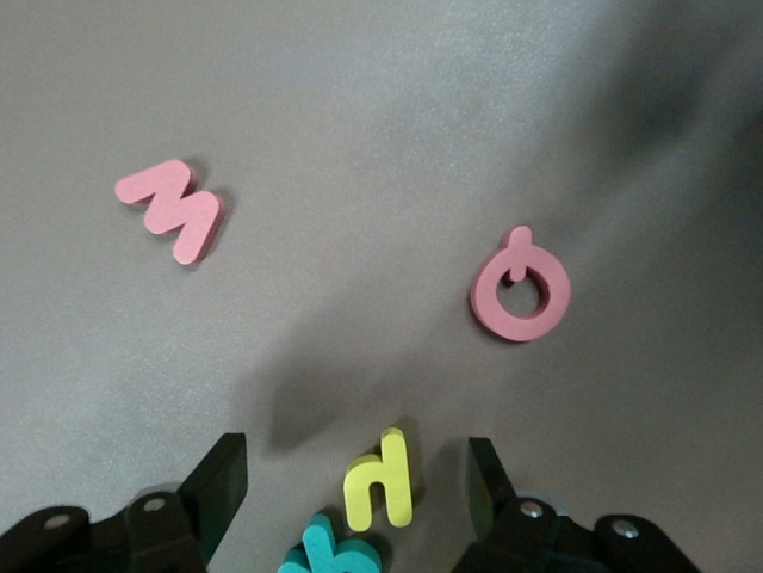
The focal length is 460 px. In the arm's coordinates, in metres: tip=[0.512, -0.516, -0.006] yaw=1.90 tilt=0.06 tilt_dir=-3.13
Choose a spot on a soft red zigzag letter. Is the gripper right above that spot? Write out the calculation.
Soft red zigzag letter: at (165, 185)
Spot straight below the gripper: (356, 466)
Offset right in the image: about -0.061 m
Offset up in the image: about 0.099 m
Image right, in the arm's axes = (cos(yaw), sin(yaw)) = (cos(1.90), sin(1.90)) = (-0.323, 0.946)
Image up, in the arm's axes = (-sin(yaw), cos(yaw)) = (-0.946, -0.323)
Move = offset right * image right + offset up * image up = -0.061 * (-0.323, 0.946) + 0.099 * (-0.946, -0.323) = (-0.074, -0.090) m
Goal = tip + move = (0.512, -0.516) + (-0.074, -0.090) = (0.438, -0.606) m
Distance to move = sqrt((-0.074)^2 + (-0.090)^2) = 0.117 m
Lined up (within 0.02 m)? 0.117 >= 0.02, so no
